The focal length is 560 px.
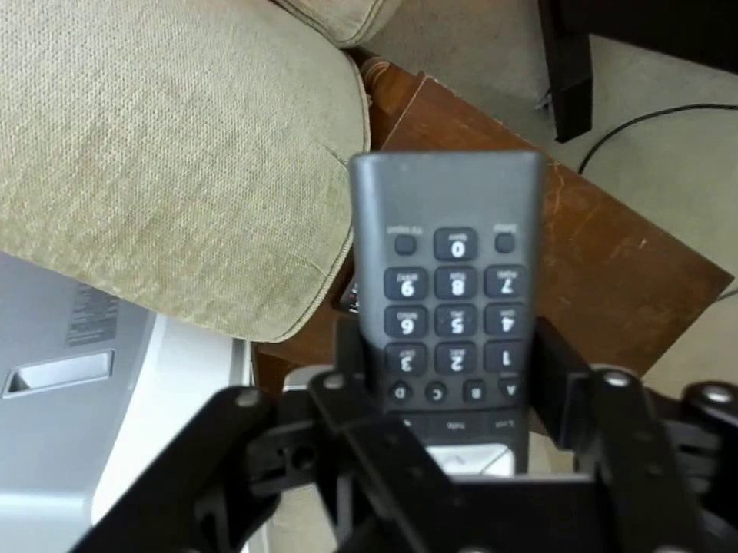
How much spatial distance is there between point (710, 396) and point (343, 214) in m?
0.443

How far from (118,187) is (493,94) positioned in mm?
980

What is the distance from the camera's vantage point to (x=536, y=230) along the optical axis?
0.146 m

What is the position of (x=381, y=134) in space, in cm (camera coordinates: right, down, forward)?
(1.4, -16.1, 63.8)

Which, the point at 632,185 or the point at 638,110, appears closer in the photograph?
the point at 638,110

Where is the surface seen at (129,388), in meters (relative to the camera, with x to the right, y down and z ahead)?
(-0.247, 0.115, 0.569)

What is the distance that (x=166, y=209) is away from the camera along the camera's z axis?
449mm

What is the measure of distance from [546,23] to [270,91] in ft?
2.645

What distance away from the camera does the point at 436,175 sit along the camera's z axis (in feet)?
0.458

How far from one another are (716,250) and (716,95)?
0.497 m

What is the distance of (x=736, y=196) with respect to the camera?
163.0 cm

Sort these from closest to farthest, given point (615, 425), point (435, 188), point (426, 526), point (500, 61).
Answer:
point (426, 526)
point (615, 425)
point (435, 188)
point (500, 61)

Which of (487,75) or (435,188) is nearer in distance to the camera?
(435,188)

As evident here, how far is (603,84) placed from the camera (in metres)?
1.334

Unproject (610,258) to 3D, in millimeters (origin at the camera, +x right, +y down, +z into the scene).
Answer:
(343, -26, 822)

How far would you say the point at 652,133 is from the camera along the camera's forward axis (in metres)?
1.440

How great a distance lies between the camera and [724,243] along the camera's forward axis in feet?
5.638

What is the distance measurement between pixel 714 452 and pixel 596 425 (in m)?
0.027

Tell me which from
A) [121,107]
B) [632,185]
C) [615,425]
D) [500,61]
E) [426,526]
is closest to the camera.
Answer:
[426,526]

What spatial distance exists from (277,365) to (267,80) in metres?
0.953

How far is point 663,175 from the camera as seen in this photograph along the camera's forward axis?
1.519m

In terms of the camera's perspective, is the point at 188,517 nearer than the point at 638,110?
Yes

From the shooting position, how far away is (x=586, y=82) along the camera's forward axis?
116.3cm
